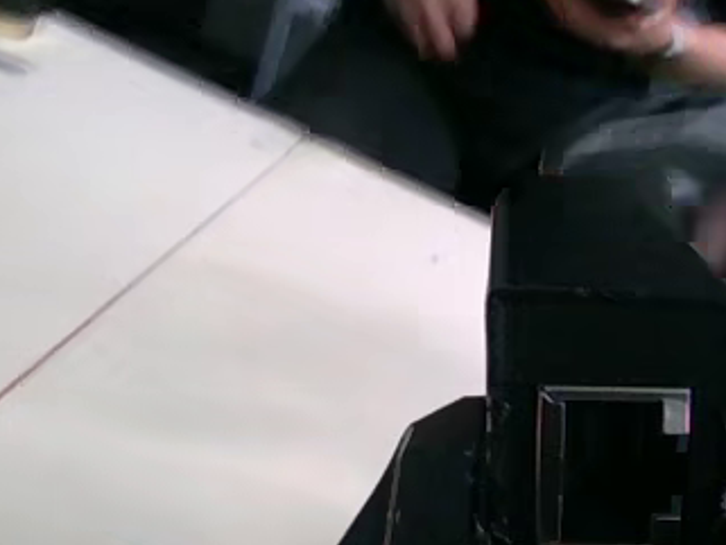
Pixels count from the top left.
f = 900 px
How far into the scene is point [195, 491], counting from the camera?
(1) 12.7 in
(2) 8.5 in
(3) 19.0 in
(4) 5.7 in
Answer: 1
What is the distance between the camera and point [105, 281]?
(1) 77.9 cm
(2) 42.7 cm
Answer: 2
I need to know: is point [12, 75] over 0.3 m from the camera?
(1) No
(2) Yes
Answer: 2
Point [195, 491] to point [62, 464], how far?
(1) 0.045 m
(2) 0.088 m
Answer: 1
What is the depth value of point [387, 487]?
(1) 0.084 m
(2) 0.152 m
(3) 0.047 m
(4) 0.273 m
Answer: 1
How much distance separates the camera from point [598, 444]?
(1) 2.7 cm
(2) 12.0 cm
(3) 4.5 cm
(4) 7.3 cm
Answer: 4
